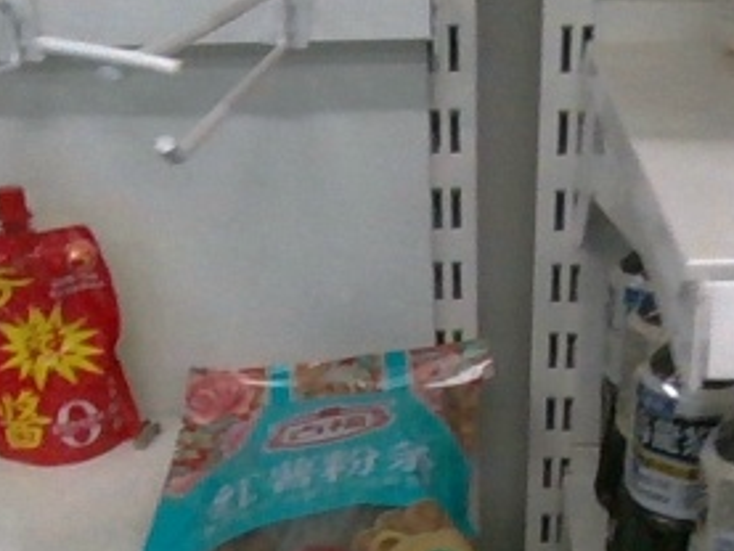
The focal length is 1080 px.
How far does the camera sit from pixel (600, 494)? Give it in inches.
Somewhere near 27.6 inches.

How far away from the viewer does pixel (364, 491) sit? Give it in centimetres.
That's 55.7 centimetres.

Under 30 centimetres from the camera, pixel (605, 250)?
No

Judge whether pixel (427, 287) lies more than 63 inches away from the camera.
No

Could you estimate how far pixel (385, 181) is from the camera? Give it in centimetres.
68.5 centimetres from the camera.

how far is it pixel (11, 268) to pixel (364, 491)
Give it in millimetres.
About 258 millimetres.

